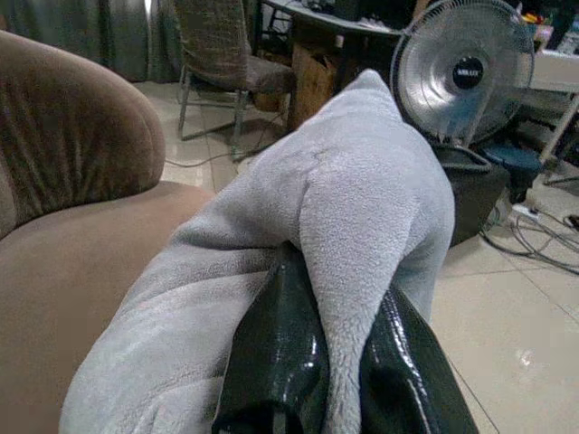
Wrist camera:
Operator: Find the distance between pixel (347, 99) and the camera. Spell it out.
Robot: one hundred fifty-seven millimetres
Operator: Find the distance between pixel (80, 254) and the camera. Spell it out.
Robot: five hundred seventy millimetres
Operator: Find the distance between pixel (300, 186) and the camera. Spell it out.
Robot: eighty-six millimetres
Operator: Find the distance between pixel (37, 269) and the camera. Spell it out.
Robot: five hundred thirty-eight millimetres
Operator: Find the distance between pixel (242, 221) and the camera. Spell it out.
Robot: one hundred nineteen millimetres
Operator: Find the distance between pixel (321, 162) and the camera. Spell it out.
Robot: eighty-six millimetres
